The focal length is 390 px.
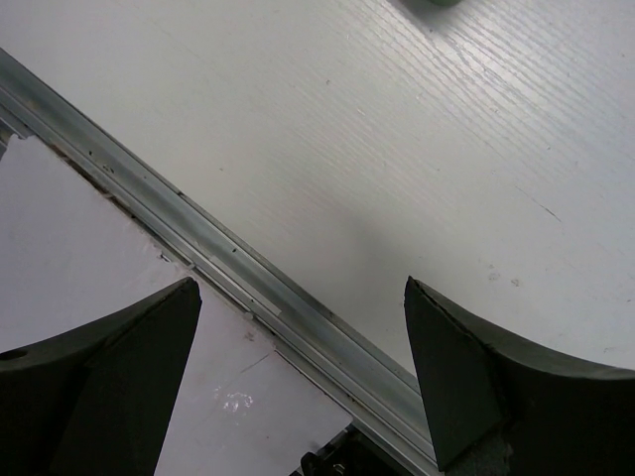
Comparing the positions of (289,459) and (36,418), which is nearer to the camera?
(36,418)

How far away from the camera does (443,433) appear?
10.4 centimetres

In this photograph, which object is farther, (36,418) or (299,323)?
(299,323)

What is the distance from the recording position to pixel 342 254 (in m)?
0.293

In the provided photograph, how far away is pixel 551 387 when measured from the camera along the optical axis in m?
0.056

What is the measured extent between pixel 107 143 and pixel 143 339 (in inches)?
11.15

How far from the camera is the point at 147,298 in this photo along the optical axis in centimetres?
11.4

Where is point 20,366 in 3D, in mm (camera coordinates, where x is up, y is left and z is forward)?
(-21, 50, 65)

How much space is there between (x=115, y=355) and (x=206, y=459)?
348mm

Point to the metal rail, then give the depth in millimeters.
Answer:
(228,260), 335 millimeters

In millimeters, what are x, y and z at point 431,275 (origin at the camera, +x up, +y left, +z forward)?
(-23, -82, 282)

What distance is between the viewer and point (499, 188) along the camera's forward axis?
25.6cm

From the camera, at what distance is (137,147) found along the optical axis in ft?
1.013

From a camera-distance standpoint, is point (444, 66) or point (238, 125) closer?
point (444, 66)

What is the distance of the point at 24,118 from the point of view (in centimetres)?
34.1

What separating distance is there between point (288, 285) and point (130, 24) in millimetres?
230

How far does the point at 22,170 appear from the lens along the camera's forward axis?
0.336m

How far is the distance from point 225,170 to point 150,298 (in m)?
0.194
